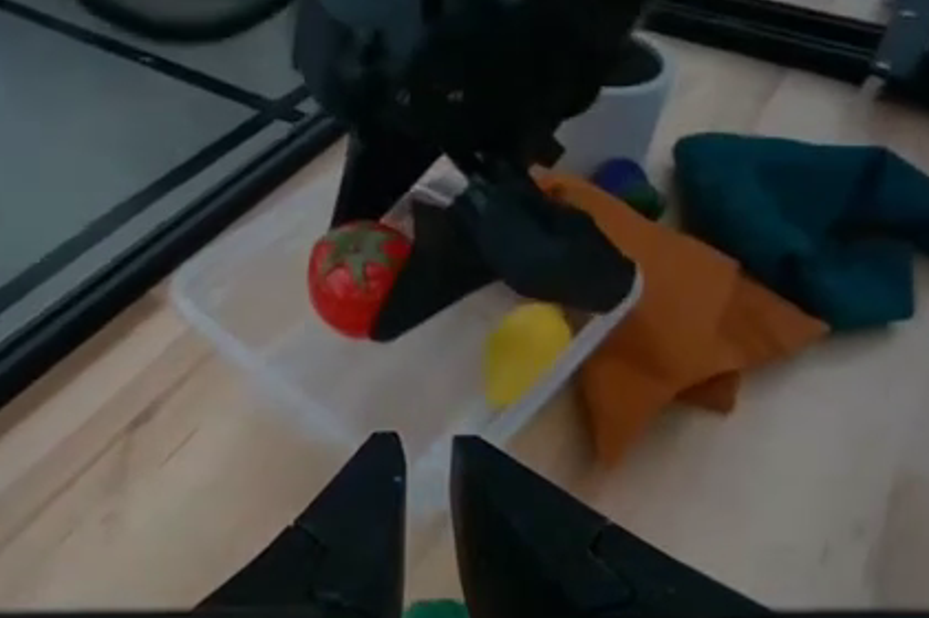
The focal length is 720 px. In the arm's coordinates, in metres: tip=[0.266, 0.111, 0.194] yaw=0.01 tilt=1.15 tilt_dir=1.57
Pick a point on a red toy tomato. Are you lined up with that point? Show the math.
Red toy tomato: at (360, 254)
Going straight down, the gripper lands: below the picture
Error right in the picture ≈ -0.010 m
Error up in the picture ≈ 0.189 m
Picture right, in the arm's axes = (cos(yaw), sin(yaw)) = (cos(0.01), sin(0.01)) = (1.000, 0.010)
Picture up, in the arm's axes = (-sin(yaw), cos(yaw)) = (-0.010, 1.000)
Move = error right × picture right + error up × picture up = -0.010 × (1.000, 0.010) + 0.189 × (-0.010, 1.000) = (-0.012, 0.189) m
New position = tip + move = (0.266, 0.111) + (-0.012, 0.189) = (0.254, 0.300) m
Distance to move = √((-0.012)² + 0.189²) = 0.189 m
Lined up (within 0.02 m)? 0.189 ≥ 0.02, so no
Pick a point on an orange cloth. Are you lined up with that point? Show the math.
Orange cloth: at (707, 327)
Going straight down, the gripper lands: below the picture
Error right in the picture ≈ 0.152 m
Error up in the picture ≈ 0.179 m
Picture right, in the arm's axes = (cos(yaw), sin(yaw)) = (cos(0.01), sin(0.01)) = (1.000, 0.010)
Picture up, in the arm's axes = (-sin(yaw), cos(yaw)) = (-0.010, 1.000)
Move = error right × picture right + error up × picture up = 0.152 × (1.000, 0.010) + 0.179 × (-0.010, 1.000) = (0.150, 0.181) m
New position = tip + move = (0.266, 0.111) + (0.150, 0.181) = (0.416, 0.292) m
Distance to move = √(0.150² + 0.181²) = 0.235 m
Lined up (within 0.02 m)? 0.235 ≥ 0.02, so no
